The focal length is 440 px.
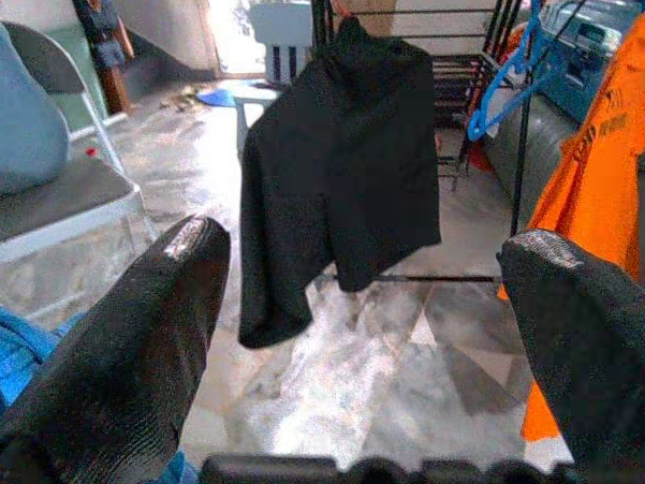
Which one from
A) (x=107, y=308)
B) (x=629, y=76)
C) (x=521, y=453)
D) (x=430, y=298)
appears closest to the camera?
(x=107, y=308)

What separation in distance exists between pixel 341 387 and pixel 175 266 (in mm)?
944

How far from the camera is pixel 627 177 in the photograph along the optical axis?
0.598 metres

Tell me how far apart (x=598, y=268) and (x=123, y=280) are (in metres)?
0.083

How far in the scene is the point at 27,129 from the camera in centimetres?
94.2

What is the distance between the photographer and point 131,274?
74mm

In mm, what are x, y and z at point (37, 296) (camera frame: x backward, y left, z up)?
(-1251, 811, -156)

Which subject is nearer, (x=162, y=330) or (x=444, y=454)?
(x=162, y=330)

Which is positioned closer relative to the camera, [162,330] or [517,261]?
[162,330]

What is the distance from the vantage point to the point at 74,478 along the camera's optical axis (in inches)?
2.39

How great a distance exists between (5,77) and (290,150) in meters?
0.770

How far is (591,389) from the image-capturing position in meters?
0.072

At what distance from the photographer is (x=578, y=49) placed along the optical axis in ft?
3.355

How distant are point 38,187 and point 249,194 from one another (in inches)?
27.53

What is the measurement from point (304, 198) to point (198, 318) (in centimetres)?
49.8

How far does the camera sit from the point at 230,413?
925 mm

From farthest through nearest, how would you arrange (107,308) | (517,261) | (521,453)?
(521,453) → (517,261) → (107,308)

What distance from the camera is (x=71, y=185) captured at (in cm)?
96.8

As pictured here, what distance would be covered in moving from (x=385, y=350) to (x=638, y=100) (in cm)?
70.5

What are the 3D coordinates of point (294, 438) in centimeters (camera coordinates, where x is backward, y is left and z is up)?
(-87.3, 5.6, -39.3)

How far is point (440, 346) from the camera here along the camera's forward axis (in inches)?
40.92

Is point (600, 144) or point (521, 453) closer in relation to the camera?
point (600, 144)

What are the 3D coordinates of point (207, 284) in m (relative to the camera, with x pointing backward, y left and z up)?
(-0.088, 0.023, -0.009)
